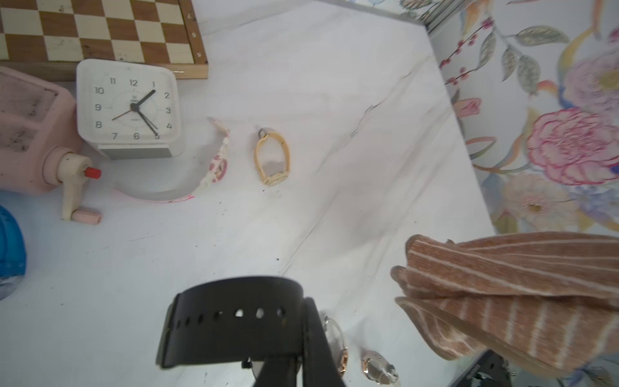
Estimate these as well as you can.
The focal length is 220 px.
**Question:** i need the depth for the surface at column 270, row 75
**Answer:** 33.8cm

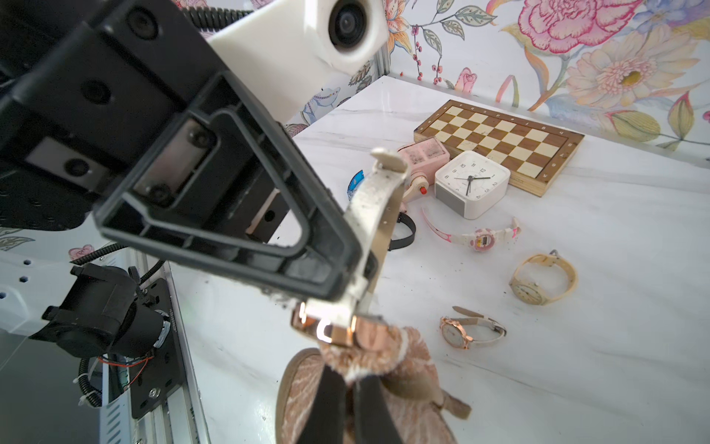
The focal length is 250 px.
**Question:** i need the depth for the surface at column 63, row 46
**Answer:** 6.2cm

